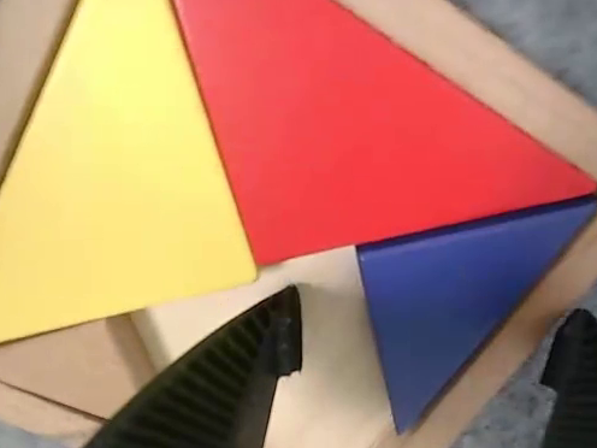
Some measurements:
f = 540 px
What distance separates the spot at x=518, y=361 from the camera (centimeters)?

12.0 cm.

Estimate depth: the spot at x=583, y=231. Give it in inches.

4.2 in.

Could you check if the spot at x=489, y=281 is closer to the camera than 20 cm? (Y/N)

Y.

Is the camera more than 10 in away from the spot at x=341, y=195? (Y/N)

N.

